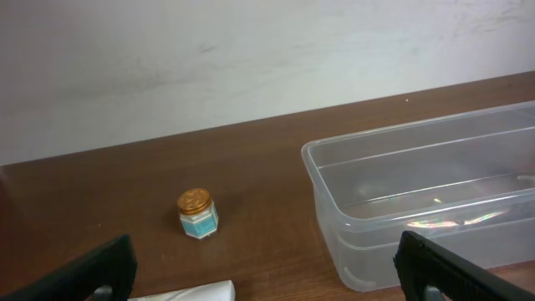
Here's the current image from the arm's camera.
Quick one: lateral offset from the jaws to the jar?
left by 8.0 cm

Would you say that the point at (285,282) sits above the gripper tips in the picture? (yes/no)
no

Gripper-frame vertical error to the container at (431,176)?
down by 10.8 cm

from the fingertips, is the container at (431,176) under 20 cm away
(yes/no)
no

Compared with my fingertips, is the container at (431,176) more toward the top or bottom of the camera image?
top

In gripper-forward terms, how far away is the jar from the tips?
17.8 cm

